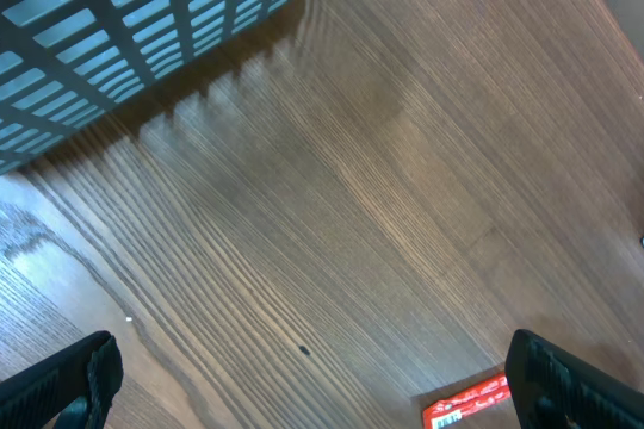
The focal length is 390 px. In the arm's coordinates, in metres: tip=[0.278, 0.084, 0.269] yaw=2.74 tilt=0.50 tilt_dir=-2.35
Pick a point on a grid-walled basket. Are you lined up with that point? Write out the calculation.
Grid-walled basket: at (42, 61)
Spot straight below the gripper: (253, 251)
Gap right in the picture ≈ -0.108 m
Gap up in the picture ≈ 0.106 m
Picture right, in the arm's axes = (cos(yaw), sin(yaw)) = (cos(2.74), sin(2.74)) = (-0.920, 0.391)
Picture up, in the arm's axes = (-sin(yaw), cos(yaw)) = (-0.391, -0.920)
Move = gap right · picture right + gap up · picture up = -0.108 · (-0.920, 0.391) + 0.106 · (-0.391, -0.920) = (0.058, -0.140) m
Goal = tip + move = (0.278, 0.084) + (0.058, -0.140) = (0.336, -0.056) m
Distance to move = √(0.058² + (-0.140)²) = 0.152 m
Lined up (within 0.02 m)? 0.152 ≥ 0.02, so no
